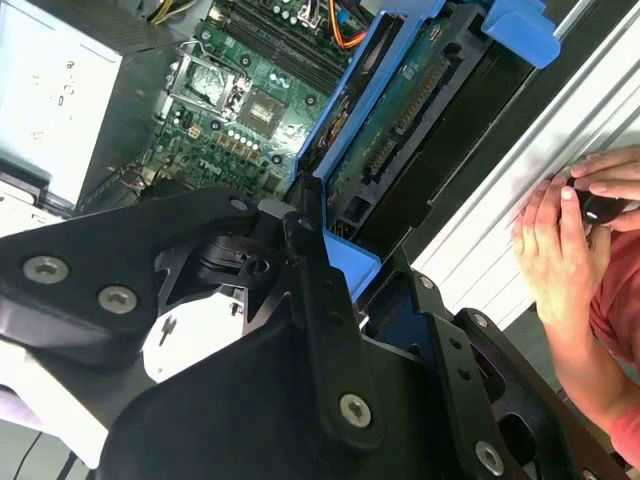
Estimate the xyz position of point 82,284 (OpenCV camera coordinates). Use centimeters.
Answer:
(-3.9, 0.8, 6.5)

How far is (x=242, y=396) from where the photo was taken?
0.214 feet

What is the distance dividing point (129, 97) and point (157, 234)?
0.281 meters

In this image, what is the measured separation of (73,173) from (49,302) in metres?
0.295

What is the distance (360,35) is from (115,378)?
0.347 metres

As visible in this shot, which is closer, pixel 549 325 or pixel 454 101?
pixel 454 101

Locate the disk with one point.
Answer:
(410, 120)

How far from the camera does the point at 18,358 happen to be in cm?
6.2

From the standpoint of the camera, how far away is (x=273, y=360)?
74 mm

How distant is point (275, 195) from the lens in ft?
1.530

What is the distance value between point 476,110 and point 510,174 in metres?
0.409

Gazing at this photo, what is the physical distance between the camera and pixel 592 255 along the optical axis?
0.460 metres

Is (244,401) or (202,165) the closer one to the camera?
(244,401)

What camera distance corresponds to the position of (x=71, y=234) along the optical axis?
0.240 feet

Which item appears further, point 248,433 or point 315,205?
point 315,205

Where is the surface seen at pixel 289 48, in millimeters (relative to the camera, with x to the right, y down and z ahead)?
(-28, -183, 381)

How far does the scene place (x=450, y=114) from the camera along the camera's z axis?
109 mm

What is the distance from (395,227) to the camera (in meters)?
0.127
